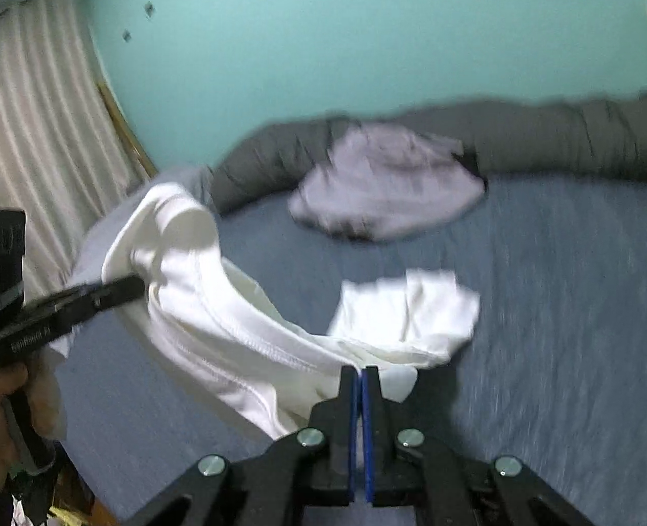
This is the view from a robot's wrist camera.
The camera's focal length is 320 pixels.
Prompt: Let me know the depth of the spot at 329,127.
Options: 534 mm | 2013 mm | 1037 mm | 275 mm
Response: 1037 mm

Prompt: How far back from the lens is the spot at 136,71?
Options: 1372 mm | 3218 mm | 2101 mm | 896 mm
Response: 1372 mm

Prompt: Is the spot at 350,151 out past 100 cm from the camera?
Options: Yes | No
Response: No

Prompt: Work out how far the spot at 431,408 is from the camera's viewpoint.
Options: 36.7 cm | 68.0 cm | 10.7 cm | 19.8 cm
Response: 36.7 cm

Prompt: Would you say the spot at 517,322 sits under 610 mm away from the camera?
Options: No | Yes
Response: Yes

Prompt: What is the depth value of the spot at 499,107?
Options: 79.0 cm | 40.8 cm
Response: 79.0 cm

